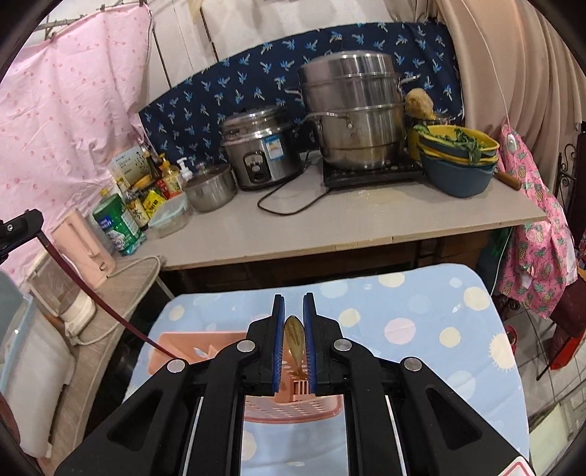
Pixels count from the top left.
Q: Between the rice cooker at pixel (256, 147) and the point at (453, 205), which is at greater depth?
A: the rice cooker at pixel (256, 147)
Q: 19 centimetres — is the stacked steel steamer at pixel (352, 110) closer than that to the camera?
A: no
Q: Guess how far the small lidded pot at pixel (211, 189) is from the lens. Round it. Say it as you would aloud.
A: sixty-eight centimetres
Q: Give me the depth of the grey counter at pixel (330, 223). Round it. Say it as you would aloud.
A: fifty centimetres
